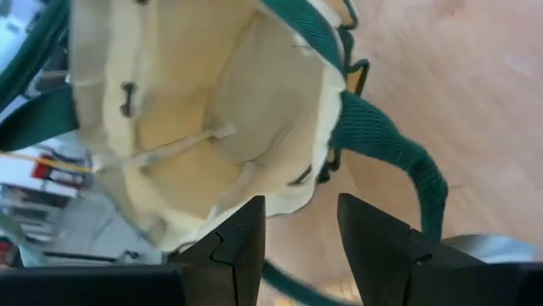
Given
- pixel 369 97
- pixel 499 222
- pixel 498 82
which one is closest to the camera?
pixel 499 222

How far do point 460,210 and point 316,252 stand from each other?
0.377 feet

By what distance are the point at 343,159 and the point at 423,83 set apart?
0.289ft

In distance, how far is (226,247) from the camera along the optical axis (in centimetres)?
6.5

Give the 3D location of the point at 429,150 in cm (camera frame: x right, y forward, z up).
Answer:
(11.1, 19.3, 0.3)

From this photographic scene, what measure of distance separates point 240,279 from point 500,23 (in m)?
0.237

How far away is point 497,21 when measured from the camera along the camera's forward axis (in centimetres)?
18.9

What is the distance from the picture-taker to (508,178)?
0.509 ft

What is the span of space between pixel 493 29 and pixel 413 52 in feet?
0.178

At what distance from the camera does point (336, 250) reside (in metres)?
0.221

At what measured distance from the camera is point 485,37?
0.191 metres

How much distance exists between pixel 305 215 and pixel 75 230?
16.167 feet

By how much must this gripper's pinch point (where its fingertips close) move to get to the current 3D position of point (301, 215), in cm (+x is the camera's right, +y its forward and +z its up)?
(1.6, 15.1, -3.8)

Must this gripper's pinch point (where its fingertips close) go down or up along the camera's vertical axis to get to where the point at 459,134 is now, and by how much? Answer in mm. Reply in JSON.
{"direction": "up", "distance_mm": 33}

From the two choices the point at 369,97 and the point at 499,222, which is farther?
the point at 369,97

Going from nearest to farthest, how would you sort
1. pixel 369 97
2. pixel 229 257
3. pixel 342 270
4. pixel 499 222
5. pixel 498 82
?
pixel 229 257 < pixel 499 222 < pixel 498 82 < pixel 342 270 < pixel 369 97

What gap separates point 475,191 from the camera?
0.165 m

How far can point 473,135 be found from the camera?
0.176m

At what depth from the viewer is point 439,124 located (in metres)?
0.195

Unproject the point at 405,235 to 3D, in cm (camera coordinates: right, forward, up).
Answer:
(3.3, 7.0, -2.0)

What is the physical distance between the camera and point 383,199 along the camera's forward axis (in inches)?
8.11

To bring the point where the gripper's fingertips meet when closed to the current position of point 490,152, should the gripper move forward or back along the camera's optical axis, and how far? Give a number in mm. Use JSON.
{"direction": "forward", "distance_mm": 56}

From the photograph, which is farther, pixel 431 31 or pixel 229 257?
pixel 431 31

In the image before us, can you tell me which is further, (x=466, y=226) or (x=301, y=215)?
(x=301, y=215)

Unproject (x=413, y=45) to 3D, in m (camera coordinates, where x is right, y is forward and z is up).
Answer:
(0.120, 0.233, 0.094)

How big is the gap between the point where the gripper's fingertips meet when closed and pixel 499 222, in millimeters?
124

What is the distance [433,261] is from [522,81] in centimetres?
17.5
